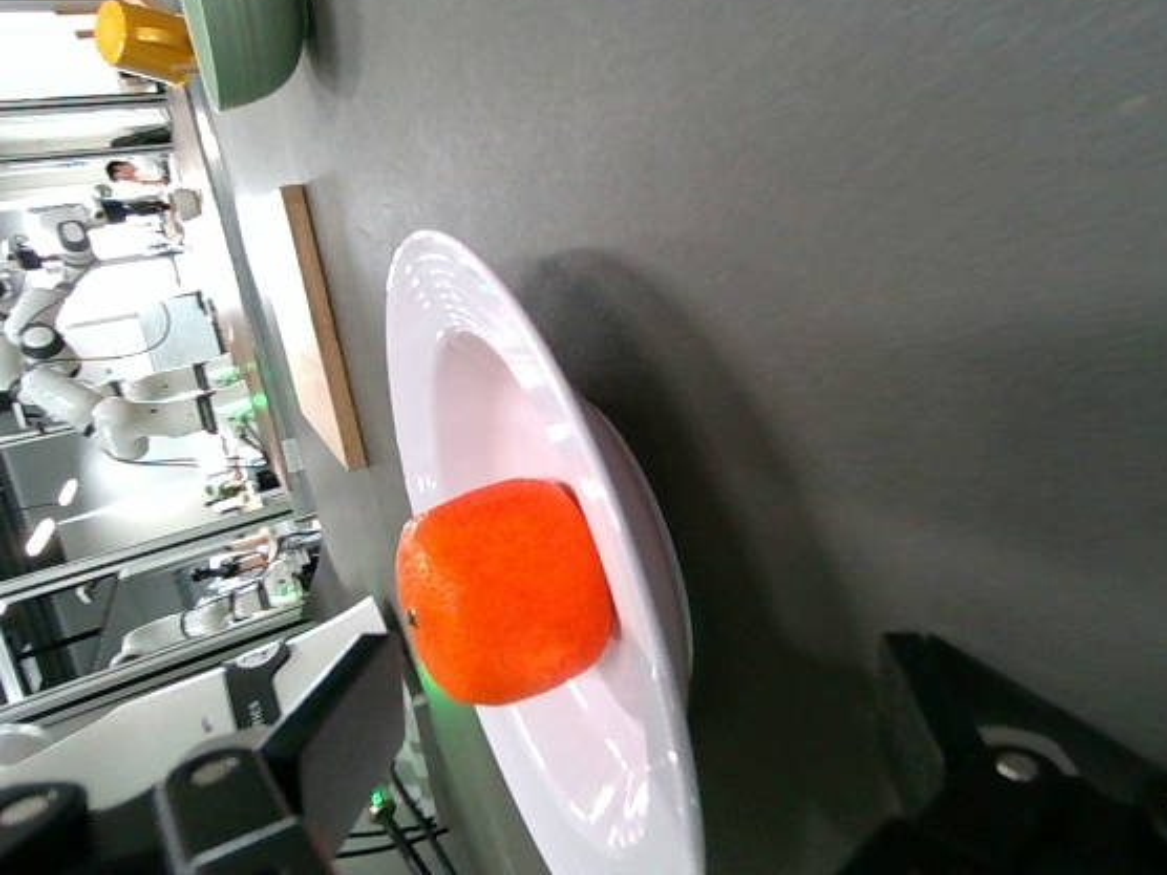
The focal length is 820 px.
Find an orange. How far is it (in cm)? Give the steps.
Position in the image: (500, 580)
Endpoints: (470, 494), (536, 693)
Size in the image = √((536 - 470)² + (693 - 494)²) = 210 px
Physical size ≈ 6.1 cm
Depth = focal length · physical size / size in the image = 820 · 6.1 / 210 = 23.8 cm
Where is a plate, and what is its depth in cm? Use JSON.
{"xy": [595, 758], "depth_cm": 25.9}
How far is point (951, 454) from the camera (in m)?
0.126
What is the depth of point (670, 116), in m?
0.171
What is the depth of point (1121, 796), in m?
0.113
